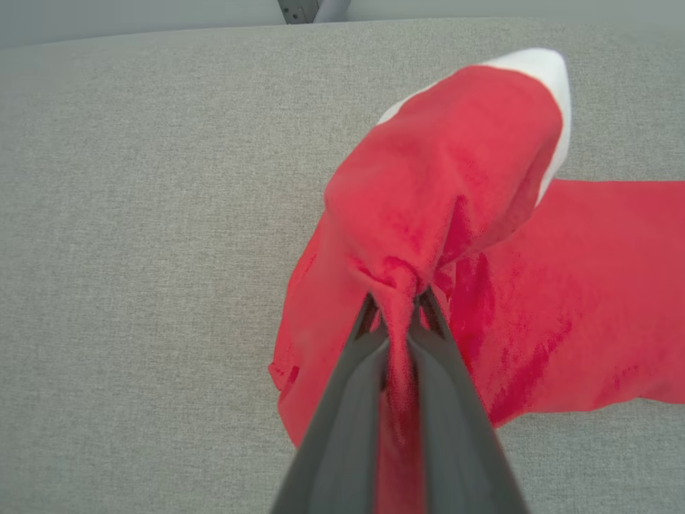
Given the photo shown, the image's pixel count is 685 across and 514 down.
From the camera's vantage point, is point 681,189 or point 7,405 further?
point 7,405

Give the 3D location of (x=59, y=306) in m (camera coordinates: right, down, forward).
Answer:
(-0.208, 0.037, 0.281)

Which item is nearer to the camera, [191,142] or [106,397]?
[106,397]

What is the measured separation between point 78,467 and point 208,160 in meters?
0.238

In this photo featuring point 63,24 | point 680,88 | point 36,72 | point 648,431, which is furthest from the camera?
point 63,24

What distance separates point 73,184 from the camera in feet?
0.998

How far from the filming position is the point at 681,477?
194mm

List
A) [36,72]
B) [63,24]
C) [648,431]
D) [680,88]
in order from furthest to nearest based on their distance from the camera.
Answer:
[63,24] > [36,72] > [680,88] > [648,431]

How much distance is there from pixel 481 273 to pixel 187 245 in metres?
0.210

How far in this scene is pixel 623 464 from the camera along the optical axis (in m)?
0.203

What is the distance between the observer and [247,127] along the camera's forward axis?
0.293 m

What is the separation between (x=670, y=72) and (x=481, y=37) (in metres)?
0.166

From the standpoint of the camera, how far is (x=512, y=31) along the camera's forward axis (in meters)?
0.291

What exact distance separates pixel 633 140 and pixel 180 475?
0.411 metres

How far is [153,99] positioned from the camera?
319 millimetres

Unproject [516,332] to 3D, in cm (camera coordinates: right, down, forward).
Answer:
(10.8, 4.7, 20.7)

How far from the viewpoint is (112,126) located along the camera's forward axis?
0.316 metres

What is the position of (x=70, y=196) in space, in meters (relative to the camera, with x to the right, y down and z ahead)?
(-0.216, -0.048, 0.302)

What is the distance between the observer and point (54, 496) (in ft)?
0.857

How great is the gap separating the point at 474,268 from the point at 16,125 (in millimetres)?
413

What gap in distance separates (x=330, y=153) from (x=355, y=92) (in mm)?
60

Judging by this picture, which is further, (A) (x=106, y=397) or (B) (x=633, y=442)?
(A) (x=106, y=397)

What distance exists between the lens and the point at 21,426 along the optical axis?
272mm
